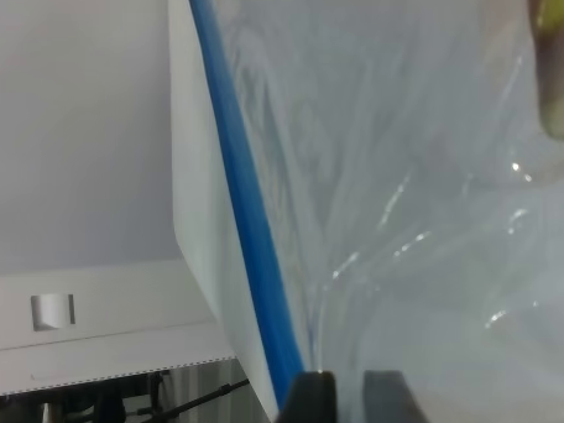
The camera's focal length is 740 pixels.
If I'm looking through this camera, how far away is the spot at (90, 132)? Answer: 33.1 inches
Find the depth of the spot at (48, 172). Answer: 33.7 inches
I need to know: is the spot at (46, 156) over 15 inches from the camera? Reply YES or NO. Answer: YES
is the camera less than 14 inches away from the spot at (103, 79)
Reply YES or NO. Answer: NO
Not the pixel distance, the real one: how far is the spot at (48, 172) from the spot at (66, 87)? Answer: 4.3 inches
